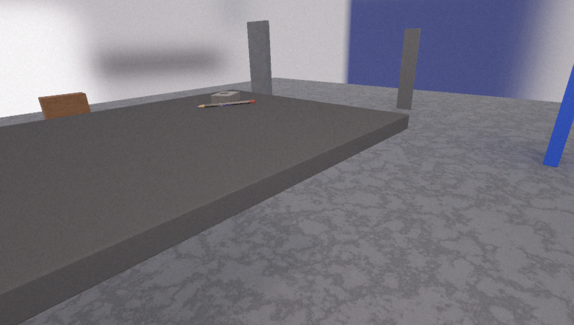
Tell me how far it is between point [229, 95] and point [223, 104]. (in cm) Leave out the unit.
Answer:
4.3
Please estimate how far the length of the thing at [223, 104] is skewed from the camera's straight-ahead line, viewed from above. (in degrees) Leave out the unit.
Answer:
71
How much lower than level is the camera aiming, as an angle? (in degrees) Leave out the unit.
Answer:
22
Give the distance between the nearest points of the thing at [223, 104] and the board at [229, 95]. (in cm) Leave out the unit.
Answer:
1.5
